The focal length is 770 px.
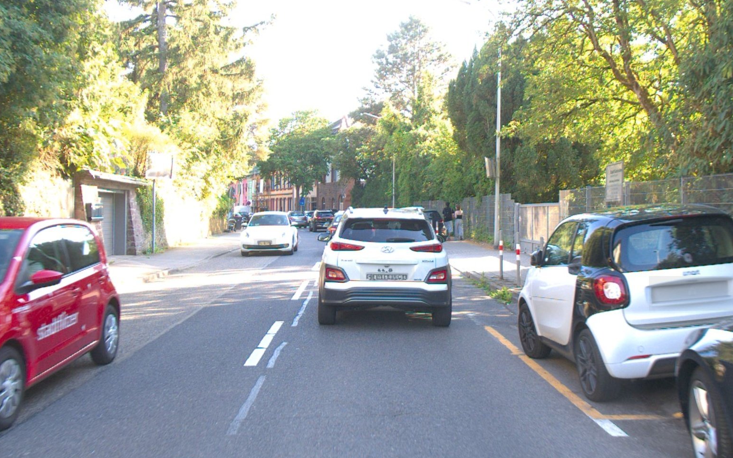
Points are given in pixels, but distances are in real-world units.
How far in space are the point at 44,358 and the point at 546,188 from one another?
23.6m

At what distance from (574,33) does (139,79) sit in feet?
81.1

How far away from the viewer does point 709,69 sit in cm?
1177

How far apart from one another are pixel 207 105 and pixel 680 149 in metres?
27.0

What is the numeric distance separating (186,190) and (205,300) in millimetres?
22129

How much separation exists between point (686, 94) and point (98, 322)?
32.7 ft

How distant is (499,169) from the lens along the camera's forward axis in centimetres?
2745

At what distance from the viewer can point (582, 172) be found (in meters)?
27.8

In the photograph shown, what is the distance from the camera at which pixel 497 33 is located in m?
18.0

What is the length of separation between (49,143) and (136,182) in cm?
829

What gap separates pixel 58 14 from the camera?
12.8 meters

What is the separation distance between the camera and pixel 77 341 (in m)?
6.88

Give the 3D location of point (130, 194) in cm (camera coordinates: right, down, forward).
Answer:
(-770, -109, 2510)

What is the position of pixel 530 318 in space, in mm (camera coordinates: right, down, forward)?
(1785, 921, 8341)

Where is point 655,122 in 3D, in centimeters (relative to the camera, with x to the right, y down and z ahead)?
(618, -217, 1625)

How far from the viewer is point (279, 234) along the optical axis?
2684 cm

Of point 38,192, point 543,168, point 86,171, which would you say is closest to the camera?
point 38,192

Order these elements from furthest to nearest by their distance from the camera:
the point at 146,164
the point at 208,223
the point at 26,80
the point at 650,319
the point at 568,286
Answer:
the point at 208,223
the point at 146,164
the point at 26,80
the point at 568,286
the point at 650,319

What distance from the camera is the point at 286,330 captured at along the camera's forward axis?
393 inches

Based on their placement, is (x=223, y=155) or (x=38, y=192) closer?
(x=38, y=192)

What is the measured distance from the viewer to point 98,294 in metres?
7.46

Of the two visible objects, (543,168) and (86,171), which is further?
(543,168)

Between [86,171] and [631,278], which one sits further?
[86,171]
